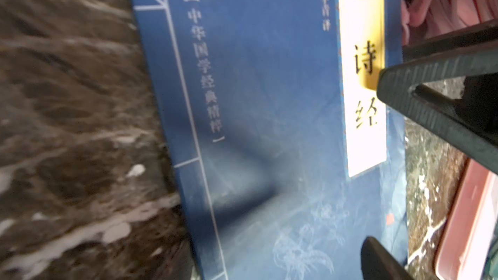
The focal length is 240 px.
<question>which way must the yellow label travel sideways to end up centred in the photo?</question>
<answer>Left</answer>
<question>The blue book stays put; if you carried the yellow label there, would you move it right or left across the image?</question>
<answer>Left</answer>
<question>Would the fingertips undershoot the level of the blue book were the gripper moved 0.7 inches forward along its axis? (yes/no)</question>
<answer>Yes</answer>
